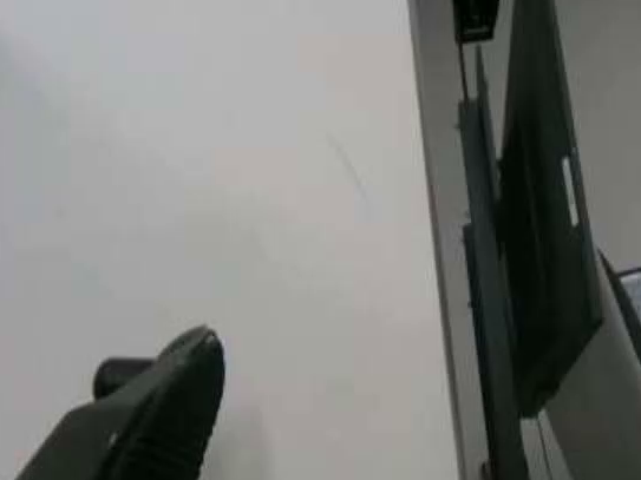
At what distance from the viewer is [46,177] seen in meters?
1.120

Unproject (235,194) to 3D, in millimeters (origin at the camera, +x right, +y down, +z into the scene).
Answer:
(-140, -57, 1017)

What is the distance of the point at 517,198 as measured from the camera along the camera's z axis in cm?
109.8

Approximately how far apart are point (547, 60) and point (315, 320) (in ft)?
1.580

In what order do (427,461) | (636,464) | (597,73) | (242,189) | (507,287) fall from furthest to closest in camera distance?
(597,73), (636,464), (507,287), (242,189), (427,461)

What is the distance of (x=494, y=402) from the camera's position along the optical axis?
0.953 m

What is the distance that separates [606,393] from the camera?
1659 millimetres

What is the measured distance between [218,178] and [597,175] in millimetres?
2528

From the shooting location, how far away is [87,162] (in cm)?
110.6

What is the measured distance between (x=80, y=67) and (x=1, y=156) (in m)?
0.185

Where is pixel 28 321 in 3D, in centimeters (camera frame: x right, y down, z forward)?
(-48.7, 10.6, 105.5)

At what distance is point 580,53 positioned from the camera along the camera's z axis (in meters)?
3.142

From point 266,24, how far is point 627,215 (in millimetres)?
2448

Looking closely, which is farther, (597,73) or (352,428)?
(597,73)

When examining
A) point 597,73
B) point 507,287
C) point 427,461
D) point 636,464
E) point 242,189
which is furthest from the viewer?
point 597,73

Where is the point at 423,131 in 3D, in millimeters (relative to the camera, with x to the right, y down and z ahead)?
(173, -135, 959)

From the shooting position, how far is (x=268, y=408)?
911mm

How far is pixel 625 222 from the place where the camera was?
2829mm

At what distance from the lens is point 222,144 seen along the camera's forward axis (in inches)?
41.19

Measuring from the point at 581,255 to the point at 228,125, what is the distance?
2.022 feet

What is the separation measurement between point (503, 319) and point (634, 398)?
0.865m

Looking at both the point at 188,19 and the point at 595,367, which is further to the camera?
the point at 595,367

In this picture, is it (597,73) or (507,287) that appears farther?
(597,73)
